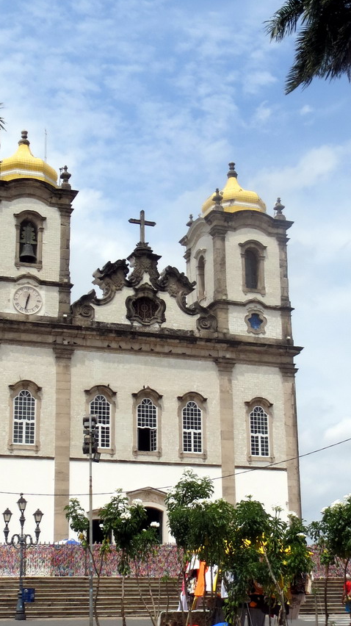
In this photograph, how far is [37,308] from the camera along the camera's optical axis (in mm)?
36525

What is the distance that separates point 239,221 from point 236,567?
2858cm

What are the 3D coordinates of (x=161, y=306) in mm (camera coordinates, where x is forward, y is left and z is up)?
(38922, 569, 289)

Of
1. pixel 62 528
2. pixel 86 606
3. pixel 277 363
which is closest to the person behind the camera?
pixel 86 606

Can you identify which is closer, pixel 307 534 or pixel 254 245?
pixel 307 534

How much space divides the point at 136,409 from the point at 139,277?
18.9 feet

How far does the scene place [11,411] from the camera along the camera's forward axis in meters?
34.6

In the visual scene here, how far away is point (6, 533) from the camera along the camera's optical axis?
3166 cm

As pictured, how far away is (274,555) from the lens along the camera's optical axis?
13.7 metres

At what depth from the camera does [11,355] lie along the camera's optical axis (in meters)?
35.3

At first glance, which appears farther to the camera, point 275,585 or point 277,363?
point 277,363

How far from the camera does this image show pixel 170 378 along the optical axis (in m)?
37.9

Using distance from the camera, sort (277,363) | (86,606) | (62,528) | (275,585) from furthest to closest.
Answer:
(277,363) > (62,528) > (86,606) > (275,585)

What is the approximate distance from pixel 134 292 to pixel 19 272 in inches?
194

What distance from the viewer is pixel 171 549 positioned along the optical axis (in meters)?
33.0

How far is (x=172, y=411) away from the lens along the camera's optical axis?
1472 inches

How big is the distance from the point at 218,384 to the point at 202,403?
3.55 ft

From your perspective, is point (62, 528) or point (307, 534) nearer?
point (307, 534)

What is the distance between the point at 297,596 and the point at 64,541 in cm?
1680

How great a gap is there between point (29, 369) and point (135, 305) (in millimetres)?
5679

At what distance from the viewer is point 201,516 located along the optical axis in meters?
13.7

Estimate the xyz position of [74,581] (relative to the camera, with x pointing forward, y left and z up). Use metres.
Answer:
(29.21, 3.19, -8.49)

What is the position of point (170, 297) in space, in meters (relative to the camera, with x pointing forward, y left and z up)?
(39.41, 0.20, 0.63)
